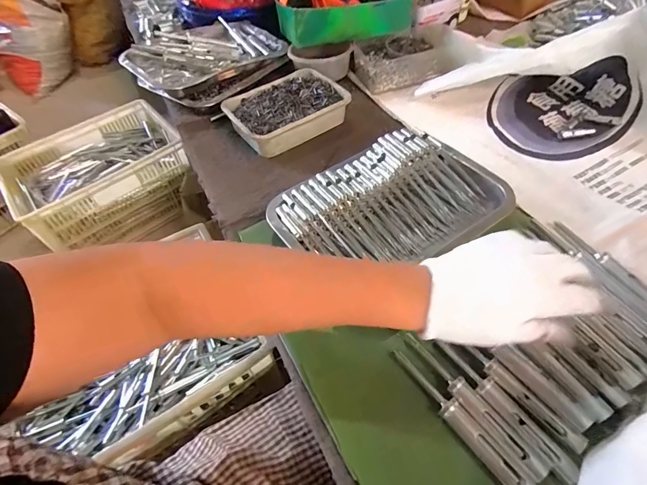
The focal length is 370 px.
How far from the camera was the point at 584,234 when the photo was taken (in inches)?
16.58

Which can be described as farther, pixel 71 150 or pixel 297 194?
pixel 71 150

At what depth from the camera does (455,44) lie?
577mm

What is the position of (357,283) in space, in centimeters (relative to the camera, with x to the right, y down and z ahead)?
(2.7, 3.2, 28.9)

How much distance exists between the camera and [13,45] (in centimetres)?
144.5

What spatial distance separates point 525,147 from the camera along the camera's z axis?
20.40 inches

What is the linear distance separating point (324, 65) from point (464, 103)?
0.24m

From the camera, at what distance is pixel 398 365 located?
34.8cm

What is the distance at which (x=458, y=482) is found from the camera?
0.971 feet

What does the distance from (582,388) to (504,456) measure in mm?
87

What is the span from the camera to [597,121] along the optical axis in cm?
53.7

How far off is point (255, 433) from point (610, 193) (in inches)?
21.23

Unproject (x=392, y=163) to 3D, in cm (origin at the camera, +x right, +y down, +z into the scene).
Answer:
(8.5, -9.7, 44.8)

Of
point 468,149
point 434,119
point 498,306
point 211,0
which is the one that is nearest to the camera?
point 498,306

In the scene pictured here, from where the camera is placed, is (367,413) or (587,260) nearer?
(367,413)

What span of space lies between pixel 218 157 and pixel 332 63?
25.0 cm

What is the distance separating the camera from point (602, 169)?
48.6cm

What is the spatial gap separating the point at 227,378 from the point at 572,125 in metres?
0.67

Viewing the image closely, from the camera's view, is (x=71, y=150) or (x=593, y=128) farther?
(x=71, y=150)

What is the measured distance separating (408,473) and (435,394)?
0.213 feet

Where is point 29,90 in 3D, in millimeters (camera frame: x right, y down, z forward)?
(-1287, -666, 1609)

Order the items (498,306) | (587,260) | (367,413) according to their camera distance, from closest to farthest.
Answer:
1. (498,306)
2. (367,413)
3. (587,260)

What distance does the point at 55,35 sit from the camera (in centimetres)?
146.6
